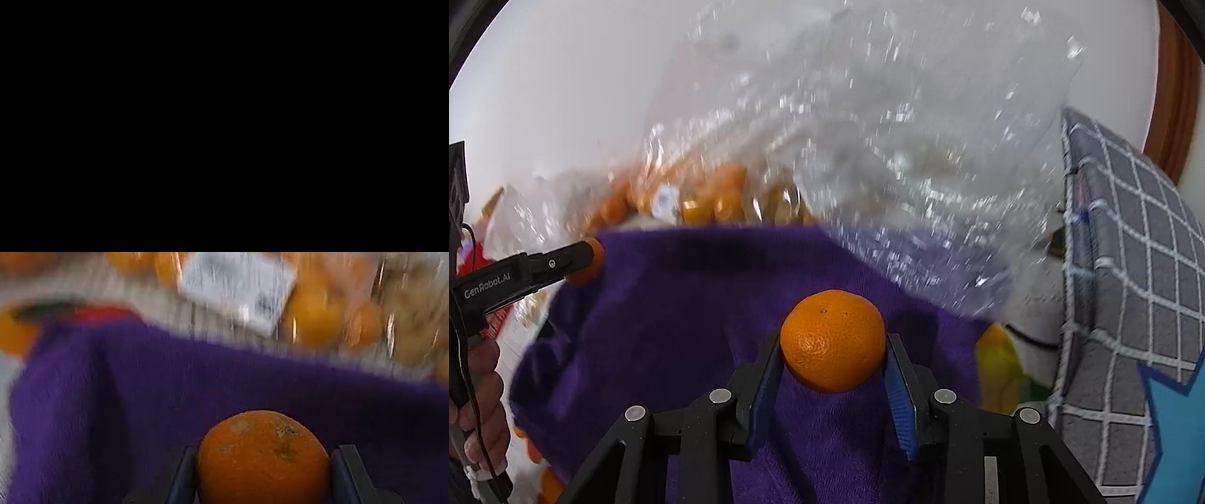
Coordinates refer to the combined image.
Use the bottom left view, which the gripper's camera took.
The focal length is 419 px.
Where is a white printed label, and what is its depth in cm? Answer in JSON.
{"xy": [237, 279], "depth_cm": 22.8}
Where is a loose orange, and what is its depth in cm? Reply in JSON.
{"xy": [14, 330], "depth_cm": 19.4}
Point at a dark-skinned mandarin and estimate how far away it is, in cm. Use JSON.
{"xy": [263, 476], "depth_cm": 10.7}
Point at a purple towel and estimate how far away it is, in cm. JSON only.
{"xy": [270, 381], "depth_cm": 18.2}
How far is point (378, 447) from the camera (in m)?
0.203
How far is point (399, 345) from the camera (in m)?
0.248
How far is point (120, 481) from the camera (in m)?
0.156
